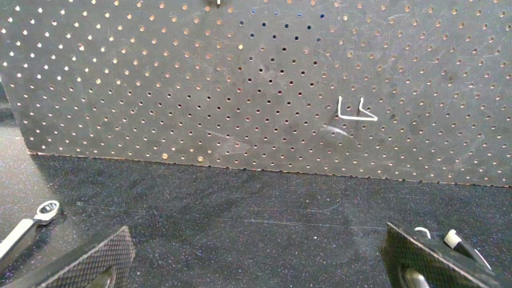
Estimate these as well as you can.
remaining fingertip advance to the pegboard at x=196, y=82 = 0.253 m.
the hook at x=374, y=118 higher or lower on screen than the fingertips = Higher.
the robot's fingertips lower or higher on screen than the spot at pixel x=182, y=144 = Lower.
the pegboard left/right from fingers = 0.085 m to the left.
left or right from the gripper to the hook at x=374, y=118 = Right.
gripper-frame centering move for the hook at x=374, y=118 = 0.140 m to the right, then 0.042 m down.
